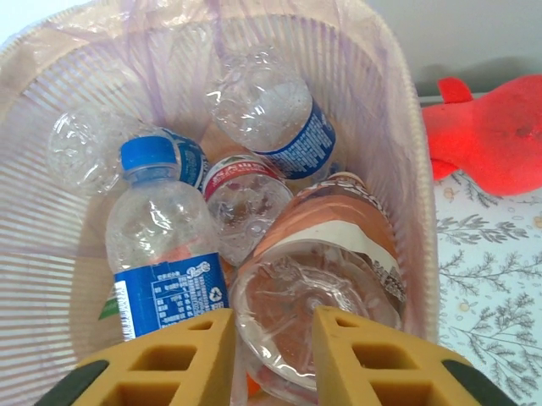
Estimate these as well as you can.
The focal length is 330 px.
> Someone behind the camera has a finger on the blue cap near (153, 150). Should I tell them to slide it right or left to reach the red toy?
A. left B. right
B. right
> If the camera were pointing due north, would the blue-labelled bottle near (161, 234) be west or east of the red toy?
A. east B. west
B. west
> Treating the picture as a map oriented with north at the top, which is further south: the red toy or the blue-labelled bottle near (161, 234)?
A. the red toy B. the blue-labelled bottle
B. the blue-labelled bottle
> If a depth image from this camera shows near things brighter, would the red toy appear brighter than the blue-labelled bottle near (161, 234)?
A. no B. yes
A. no
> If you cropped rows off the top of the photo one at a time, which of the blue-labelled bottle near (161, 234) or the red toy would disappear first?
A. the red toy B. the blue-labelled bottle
A. the red toy
